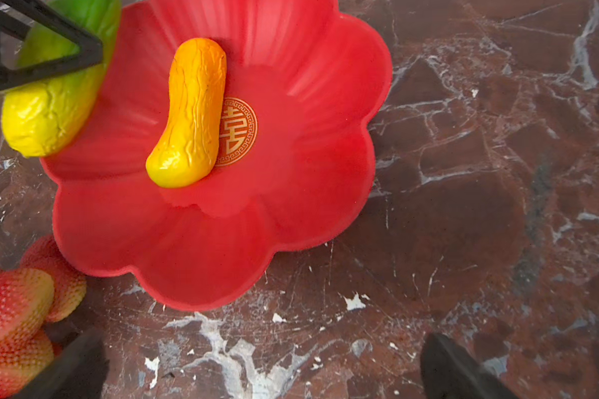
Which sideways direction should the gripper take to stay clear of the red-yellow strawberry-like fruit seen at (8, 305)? right
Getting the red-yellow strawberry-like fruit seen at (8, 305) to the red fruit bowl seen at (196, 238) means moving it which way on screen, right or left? right
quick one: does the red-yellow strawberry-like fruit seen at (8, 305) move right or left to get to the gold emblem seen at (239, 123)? right
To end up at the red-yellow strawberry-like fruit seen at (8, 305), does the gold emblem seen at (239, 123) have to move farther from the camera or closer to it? closer
